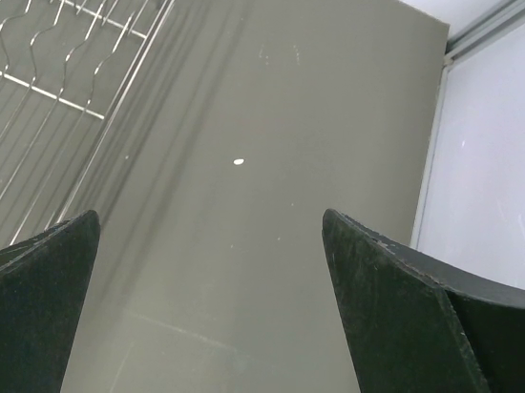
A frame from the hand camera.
Along the tool axis, the dish rack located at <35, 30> sits beyond the tool tip by 0.309 meters.
Compared with the jaws, the dish rack is off to the left.
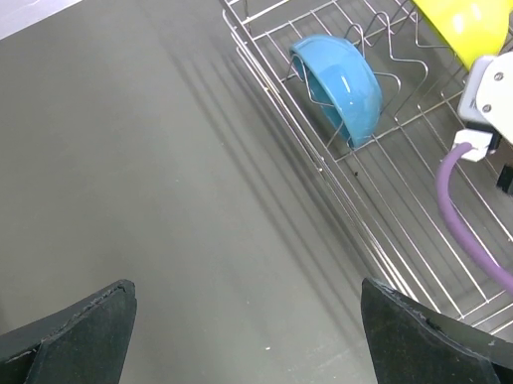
Along the tool axis, the blue bowl located at <341, 79> sits beyond the tool tip by 0.235 meters.
Compared with the jaws, the blue bowl located at <341, 79> is off to the right.
